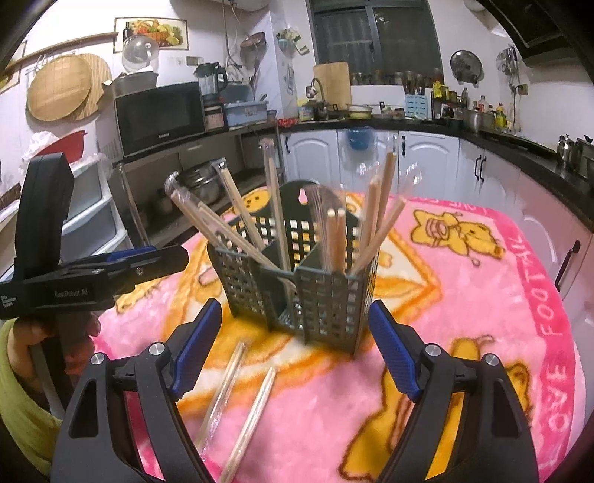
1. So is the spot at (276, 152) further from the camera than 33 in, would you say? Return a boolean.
True
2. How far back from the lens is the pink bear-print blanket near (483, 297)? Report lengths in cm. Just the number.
23.9
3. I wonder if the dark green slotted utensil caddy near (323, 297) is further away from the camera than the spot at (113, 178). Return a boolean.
False
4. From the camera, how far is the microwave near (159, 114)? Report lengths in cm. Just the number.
68.7
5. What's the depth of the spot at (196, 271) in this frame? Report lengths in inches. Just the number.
15.5
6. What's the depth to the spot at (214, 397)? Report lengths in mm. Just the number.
188
